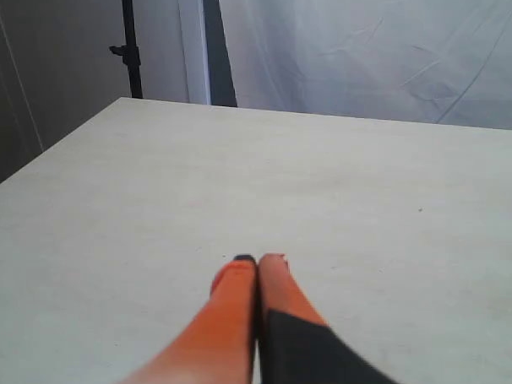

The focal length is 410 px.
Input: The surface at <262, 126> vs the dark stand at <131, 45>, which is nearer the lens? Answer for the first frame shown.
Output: the surface at <262, 126>
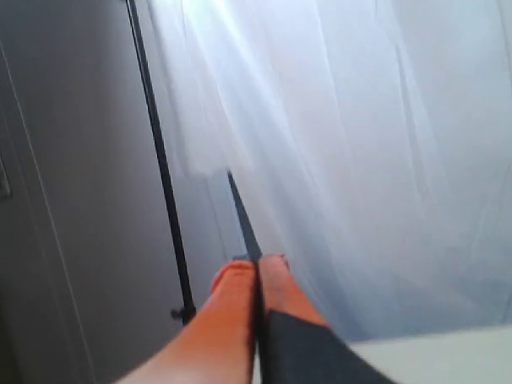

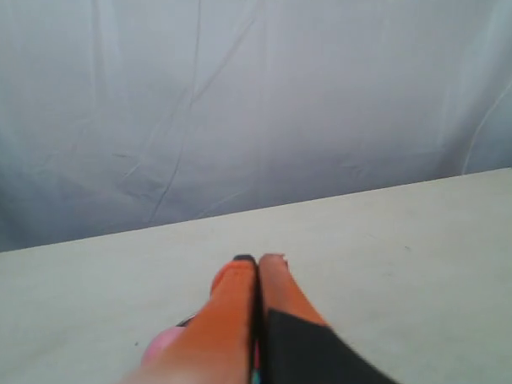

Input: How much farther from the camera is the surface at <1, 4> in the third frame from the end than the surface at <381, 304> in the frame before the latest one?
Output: 25cm
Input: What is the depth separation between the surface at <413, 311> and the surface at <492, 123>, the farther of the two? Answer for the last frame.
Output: around 46cm
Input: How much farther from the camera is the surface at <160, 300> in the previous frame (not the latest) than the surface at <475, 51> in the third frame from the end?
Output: 40cm
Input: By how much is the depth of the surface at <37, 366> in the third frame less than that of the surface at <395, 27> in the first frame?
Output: 21cm
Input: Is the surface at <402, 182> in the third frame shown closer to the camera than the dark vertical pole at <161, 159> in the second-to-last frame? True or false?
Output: false
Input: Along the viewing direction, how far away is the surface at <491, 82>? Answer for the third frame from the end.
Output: around 72cm
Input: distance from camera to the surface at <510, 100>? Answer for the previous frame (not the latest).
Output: around 69cm
